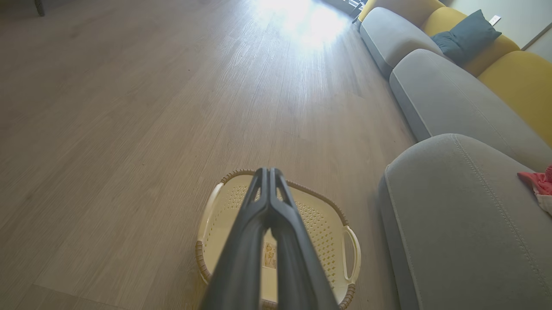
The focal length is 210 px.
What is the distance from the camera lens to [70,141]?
521mm

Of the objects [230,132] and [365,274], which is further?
[230,132]

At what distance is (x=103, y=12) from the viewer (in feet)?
2.991

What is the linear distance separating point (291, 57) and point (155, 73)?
80.7 centimetres

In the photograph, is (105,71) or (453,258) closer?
(453,258)

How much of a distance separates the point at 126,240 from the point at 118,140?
0.280 meters

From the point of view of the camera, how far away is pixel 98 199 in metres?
0.460

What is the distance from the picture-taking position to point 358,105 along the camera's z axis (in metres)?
1.226

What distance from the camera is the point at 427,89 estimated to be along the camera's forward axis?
1.202 m

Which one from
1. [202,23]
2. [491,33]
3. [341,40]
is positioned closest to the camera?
[202,23]

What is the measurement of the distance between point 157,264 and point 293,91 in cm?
88.0

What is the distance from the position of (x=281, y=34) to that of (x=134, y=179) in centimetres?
138.9

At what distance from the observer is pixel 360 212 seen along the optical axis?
70.8 centimetres

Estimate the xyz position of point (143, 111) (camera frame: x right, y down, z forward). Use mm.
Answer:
(-409, -116, 657)

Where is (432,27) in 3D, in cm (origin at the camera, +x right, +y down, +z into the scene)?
(161.9, -124.8, 209.3)

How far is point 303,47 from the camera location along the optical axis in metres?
1.506

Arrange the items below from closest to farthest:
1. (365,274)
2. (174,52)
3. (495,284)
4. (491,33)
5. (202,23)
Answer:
(495,284)
(365,274)
(174,52)
(202,23)
(491,33)

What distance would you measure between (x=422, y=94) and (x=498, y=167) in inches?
35.74

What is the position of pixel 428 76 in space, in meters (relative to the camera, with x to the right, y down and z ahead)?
(0.915, -0.429, 1.231)

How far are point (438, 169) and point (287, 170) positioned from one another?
0.415m

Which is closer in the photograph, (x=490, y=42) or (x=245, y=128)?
(x=245, y=128)

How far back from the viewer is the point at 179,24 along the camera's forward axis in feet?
3.517

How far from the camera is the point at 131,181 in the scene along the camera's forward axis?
0.510m
